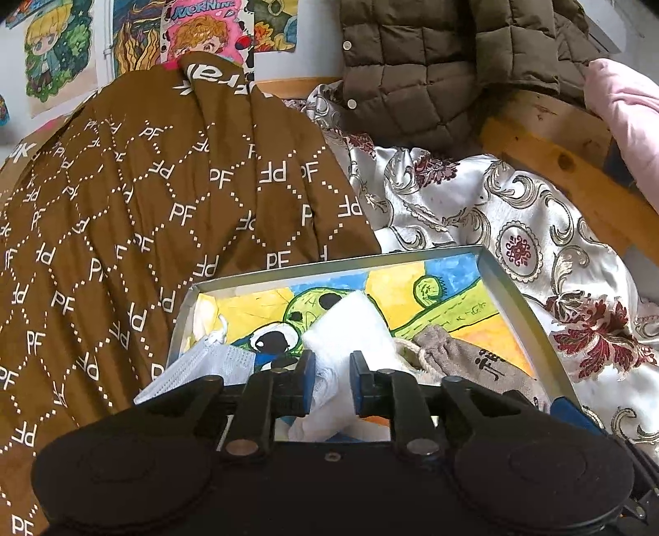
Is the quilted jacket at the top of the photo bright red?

No, it's brownish.

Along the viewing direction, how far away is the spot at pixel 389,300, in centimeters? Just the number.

33.8

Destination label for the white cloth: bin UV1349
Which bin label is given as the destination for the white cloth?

The white cloth should go to bin UV1349.

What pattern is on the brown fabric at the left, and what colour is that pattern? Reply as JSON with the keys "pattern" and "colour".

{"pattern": "repeated letters and dotted lines", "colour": "white"}

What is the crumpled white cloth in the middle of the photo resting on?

The tray with the painted picture

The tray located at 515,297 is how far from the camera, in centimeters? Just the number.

29.3

